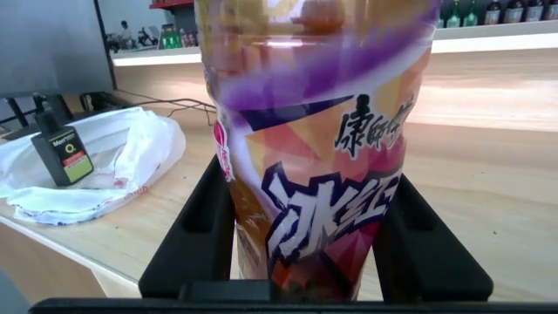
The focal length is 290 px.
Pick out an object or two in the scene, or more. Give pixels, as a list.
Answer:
- bag (131, 149)
- bottle (314, 105)

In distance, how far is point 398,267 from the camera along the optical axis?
80 millimetres

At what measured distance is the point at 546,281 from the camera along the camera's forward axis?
9.79 inches

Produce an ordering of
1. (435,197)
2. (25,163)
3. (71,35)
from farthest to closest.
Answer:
(71,35) > (25,163) > (435,197)

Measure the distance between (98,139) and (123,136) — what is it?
0.048 m

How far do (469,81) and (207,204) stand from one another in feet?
1.759

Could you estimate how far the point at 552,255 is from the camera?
10.57 inches

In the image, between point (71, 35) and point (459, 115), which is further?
point (71, 35)

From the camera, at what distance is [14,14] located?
735 mm

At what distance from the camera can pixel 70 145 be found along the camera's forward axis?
0.504 meters

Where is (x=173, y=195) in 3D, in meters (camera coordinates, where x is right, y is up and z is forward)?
(-0.162, -0.060, 0.438)

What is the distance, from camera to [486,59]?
450 millimetres

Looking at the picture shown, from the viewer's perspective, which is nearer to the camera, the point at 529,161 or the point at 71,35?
the point at 529,161

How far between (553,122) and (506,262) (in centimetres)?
32.9

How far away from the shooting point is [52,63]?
0.777 meters

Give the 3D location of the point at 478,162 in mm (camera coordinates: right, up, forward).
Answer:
(291, -7, 406)

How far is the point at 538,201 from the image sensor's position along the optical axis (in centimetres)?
32.8

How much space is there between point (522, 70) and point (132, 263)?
620 mm
